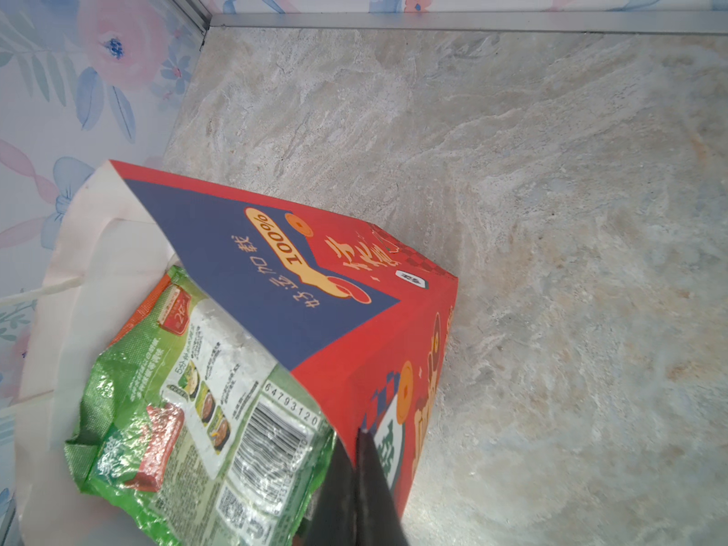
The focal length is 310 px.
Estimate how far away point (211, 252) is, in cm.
10.7
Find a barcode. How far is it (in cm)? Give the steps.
Location: (275, 440)
Edge pixels: (253, 492), (285, 418)
Span in pixels = √((285 - 253)² + (492 - 418)²) = 81 px
True span ≈ 3.2 cm
Distance = focal length · true span / span in pixels = 310 · 3.2 / 81 = 12.2 cm
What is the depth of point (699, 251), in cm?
26.2
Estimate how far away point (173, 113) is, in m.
0.60
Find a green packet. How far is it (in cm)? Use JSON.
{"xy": [202, 442], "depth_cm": 14.2}
